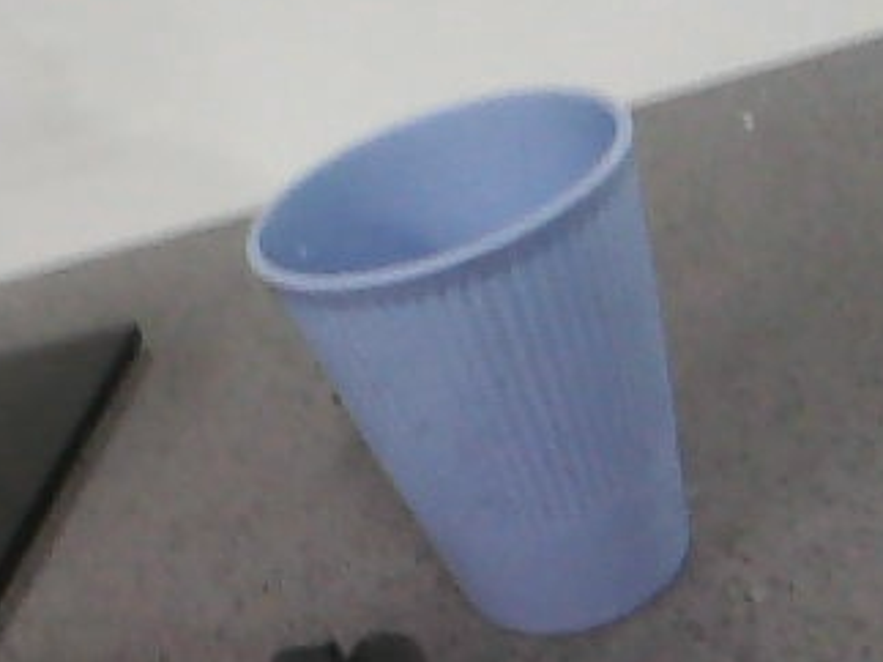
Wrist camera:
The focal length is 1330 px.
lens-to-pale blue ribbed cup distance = 23.6 centimeters.
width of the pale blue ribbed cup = 6.7 centimeters.
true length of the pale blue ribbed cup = 11.7 centimeters.
